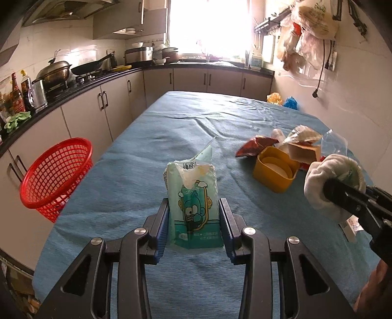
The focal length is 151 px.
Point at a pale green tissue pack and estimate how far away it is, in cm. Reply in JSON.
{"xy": [193, 196], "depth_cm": 11.2}
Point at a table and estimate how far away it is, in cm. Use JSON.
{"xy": [137, 137], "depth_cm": 28.1}
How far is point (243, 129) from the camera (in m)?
0.331
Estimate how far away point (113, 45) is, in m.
1.330
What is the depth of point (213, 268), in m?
0.116
